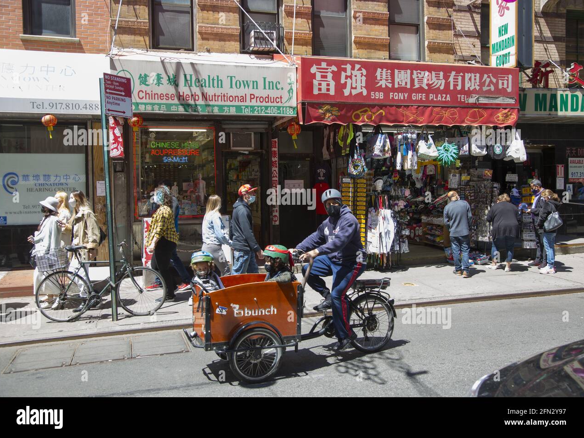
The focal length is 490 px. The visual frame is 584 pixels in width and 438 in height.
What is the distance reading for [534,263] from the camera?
11344 millimetres

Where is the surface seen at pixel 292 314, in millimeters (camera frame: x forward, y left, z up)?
(5125, -10, -1002)

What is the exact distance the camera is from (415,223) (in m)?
13.7

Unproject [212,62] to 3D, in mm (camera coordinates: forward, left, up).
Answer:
(10162, 1640, 3248)

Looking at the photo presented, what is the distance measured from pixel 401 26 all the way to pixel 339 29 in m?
1.69

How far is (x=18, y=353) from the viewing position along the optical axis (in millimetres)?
6171

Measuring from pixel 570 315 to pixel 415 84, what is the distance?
558 cm

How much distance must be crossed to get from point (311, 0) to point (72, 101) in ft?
19.6

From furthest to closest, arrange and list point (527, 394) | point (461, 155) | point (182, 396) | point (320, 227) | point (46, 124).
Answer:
point (461, 155) > point (46, 124) > point (320, 227) > point (182, 396) > point (527, 394)

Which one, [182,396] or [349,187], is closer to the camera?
[182,396]

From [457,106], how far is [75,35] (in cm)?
835

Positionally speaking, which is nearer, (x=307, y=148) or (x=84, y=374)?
(x=84, y=374)

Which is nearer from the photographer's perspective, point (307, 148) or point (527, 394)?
point (527, 394)

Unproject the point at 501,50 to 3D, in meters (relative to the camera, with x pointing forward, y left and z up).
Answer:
(11.61, -4.96, 3.99)

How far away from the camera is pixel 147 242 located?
28.5 feet

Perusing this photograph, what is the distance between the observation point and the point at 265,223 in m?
12.0

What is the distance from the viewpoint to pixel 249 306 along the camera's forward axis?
491cm

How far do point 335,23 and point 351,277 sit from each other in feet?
27.6

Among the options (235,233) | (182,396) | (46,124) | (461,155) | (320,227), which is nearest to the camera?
(182,396)

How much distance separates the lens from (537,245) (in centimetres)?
1141

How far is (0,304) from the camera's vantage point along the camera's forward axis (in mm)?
8376

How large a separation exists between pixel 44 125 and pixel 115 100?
3653mm

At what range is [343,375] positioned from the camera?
513 cm
